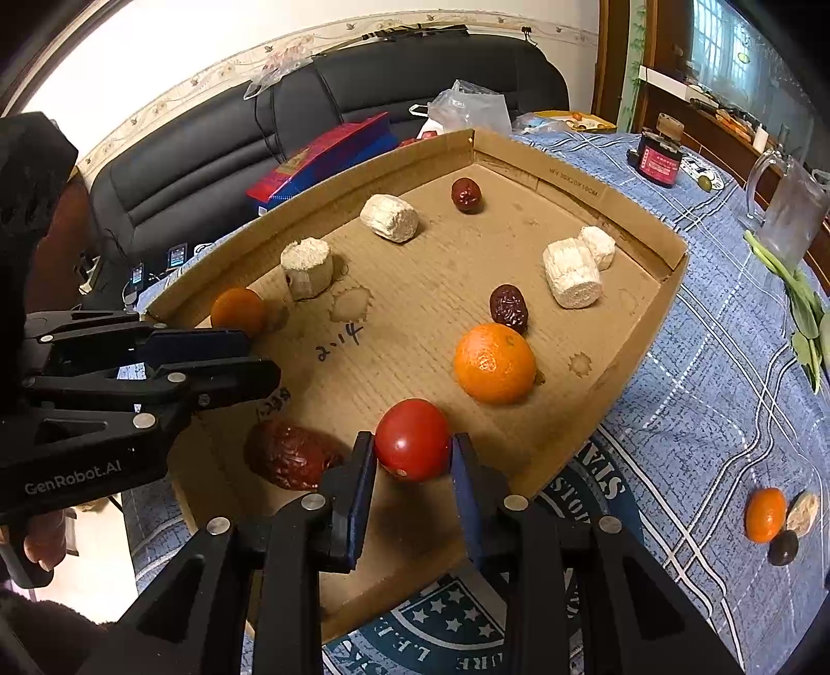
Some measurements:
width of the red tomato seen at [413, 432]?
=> 3cm, roughly.
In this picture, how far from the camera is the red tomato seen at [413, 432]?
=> Roughly 11cm.
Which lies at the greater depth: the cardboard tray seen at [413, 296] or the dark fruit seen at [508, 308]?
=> That's the cardboard tray.
